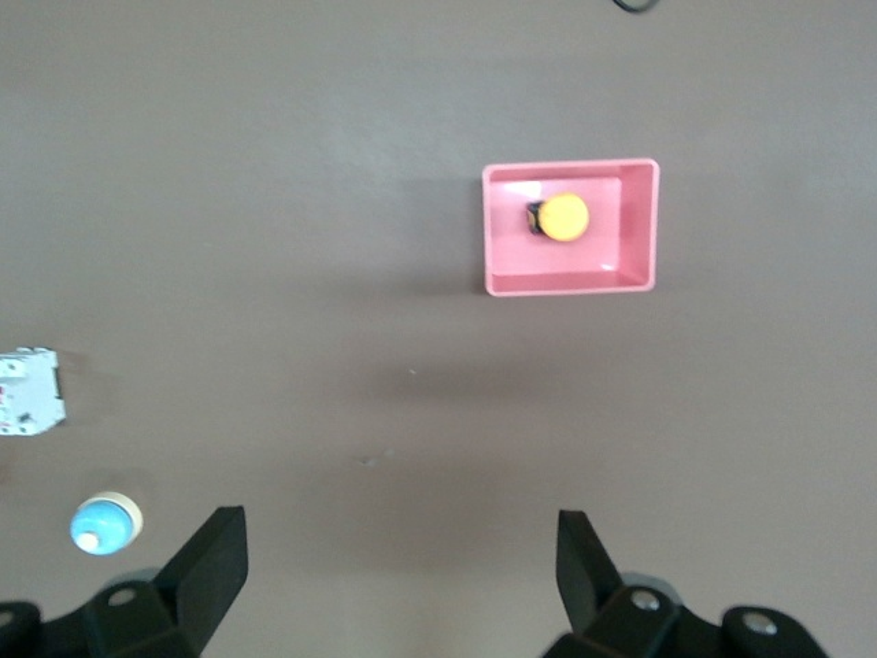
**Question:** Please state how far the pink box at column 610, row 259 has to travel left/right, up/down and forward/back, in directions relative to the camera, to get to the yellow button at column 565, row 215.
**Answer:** 2.5 in left, 1.0 in up, 3.4 in back

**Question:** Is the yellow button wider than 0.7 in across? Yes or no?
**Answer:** Yes

